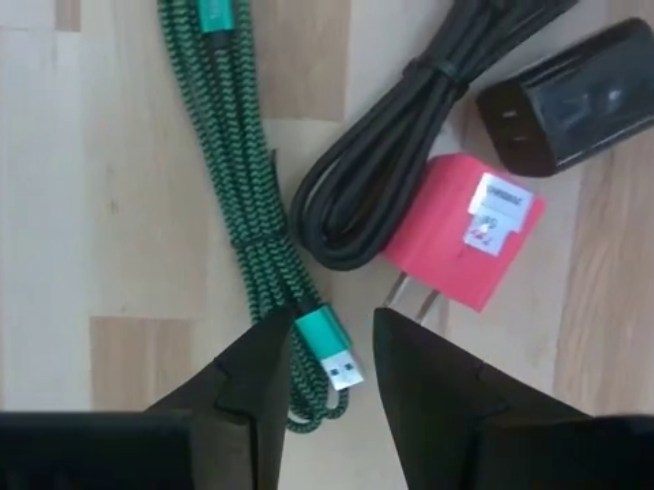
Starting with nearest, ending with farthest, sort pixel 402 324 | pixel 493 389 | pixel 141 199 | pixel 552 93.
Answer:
pixel 493 389, pixel 402 324, pixel 552 93, pixel 141 199

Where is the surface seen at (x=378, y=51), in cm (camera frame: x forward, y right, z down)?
(15.3, 1.7, -6.6)

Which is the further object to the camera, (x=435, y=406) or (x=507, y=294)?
(x=507, y=294)

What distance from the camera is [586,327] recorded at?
17.6 centimetres

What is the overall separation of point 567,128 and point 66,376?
0.19m

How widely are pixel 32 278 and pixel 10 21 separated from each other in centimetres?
8.9

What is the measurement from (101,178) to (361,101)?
0.313 feet

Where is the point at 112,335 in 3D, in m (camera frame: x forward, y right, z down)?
(0.159, -0.081, 0.034)

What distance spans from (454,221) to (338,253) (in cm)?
3.7

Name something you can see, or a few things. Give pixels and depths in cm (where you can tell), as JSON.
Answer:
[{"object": "black charger", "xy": [578, 95], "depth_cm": 13.0}, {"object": "red-pink charger block", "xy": [461, 230], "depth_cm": 13.1}, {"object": "coiled black cord", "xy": [399, 164]}, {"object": "green braided cord", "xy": [262, 245]}]

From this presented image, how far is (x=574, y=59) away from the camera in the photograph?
0.423 feet

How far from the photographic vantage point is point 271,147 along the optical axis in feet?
0.51

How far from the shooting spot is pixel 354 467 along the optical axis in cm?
17.6

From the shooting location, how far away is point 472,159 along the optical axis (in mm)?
131

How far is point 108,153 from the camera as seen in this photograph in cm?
14.9

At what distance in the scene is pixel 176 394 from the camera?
0.06 meters

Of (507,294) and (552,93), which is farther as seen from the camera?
(507,294)

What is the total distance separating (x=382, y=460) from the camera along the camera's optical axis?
0.580ft
